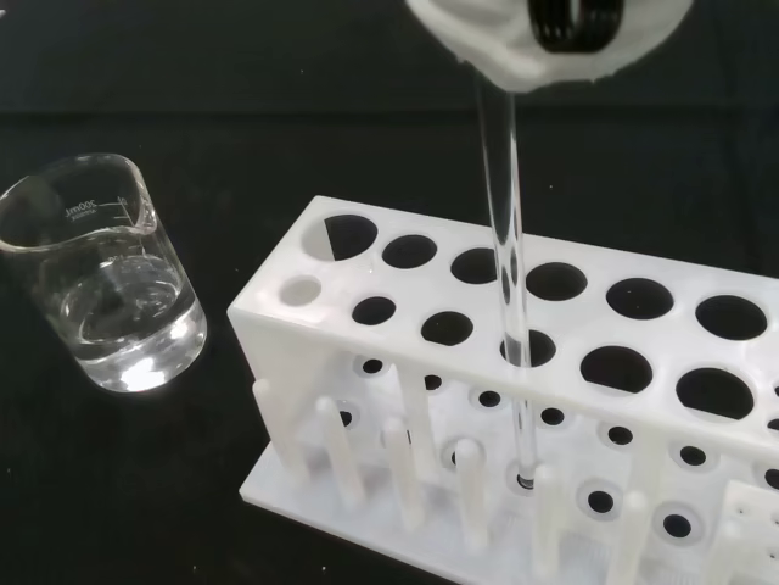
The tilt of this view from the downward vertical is 45 deg.
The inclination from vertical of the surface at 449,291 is 89 deg.
